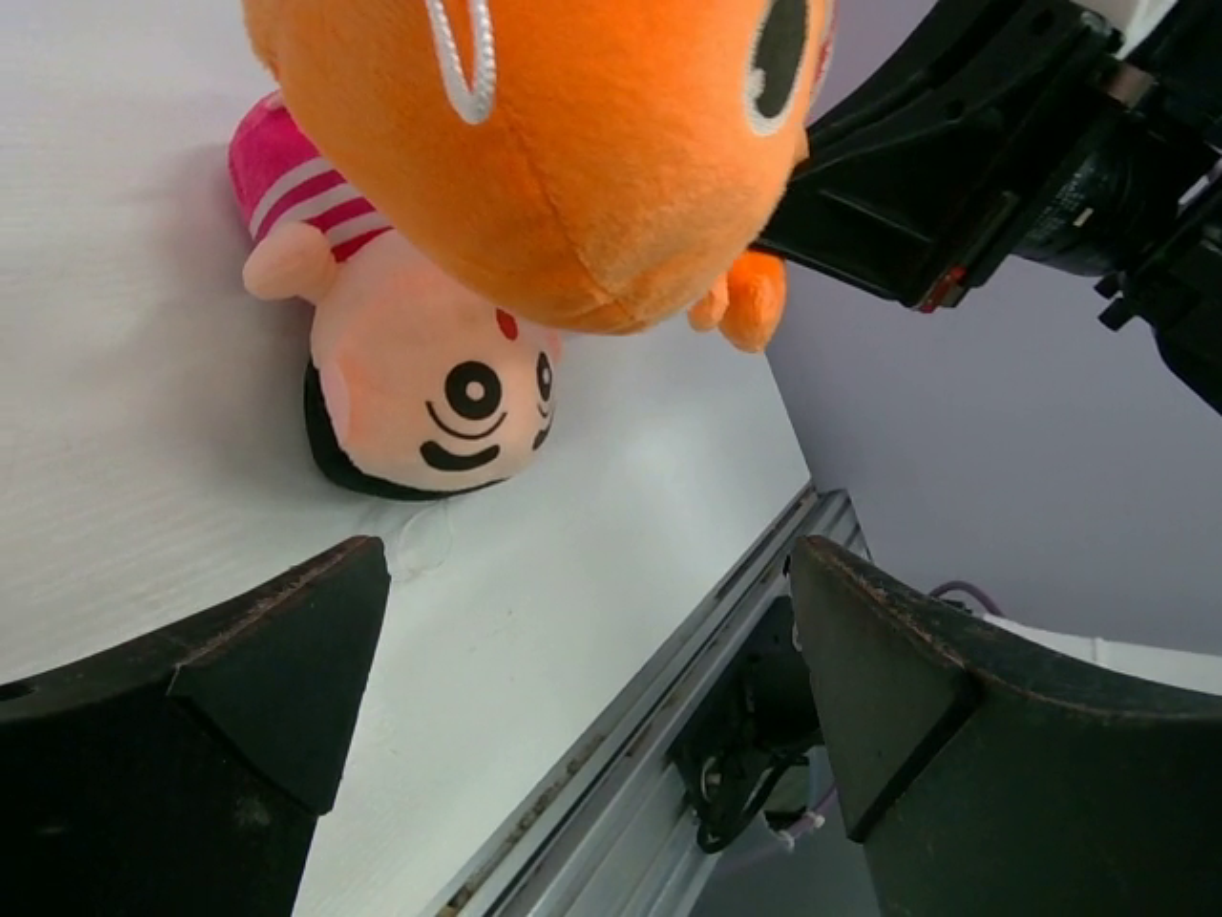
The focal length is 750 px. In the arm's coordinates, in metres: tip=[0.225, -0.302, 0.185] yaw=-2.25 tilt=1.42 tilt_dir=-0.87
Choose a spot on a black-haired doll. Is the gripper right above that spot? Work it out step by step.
Black-haired doll: pixel (432, 388)
Going straight down, the gripper lands at: (196, 659)
Offset right in the picture ≈ 0.025 m
Offset up in the picture ≈ 0.086 m
Picture right, in the arm's axes = (cos(yaw), sin(yaw)) = (cos(-2.25), sin(-2.25)) = (-0.628, -0.778)
Picture up, in the arm's axes = (-sin(yaw), cos(yaw)) = (0.778, -0.628)
Move = offset right · picture right + offset up · picture up = 0.025 · (-0.628, -0.778) + 0.086 · (0.778, -0.628) = (0.051, -0.073) m
New position = tip + move = (0.225, -0.302) + (0.051, -0.073) = (0.276, -0.375) m
Distance to move = √(0.051² + (-0.073)²) = 0.089 m
Lined up (within 0.02 m)? 0.089 ≥ 0.02, so no
